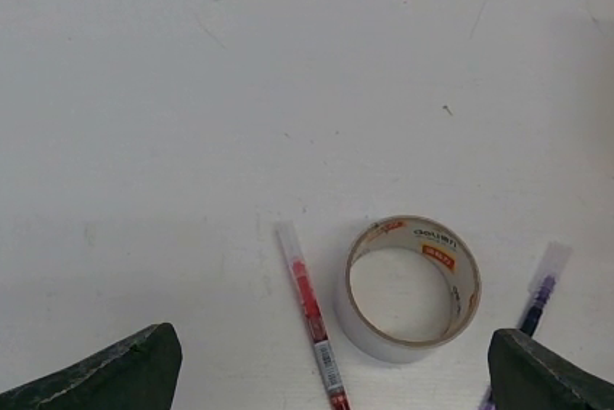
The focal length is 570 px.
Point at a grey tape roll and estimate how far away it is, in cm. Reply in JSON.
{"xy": [418, 234], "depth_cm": 36.8}
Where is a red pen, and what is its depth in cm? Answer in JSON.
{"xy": [322, 349], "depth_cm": 35.5}
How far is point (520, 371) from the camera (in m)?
0.124
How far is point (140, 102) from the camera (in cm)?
40.3
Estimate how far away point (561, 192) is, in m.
0.427
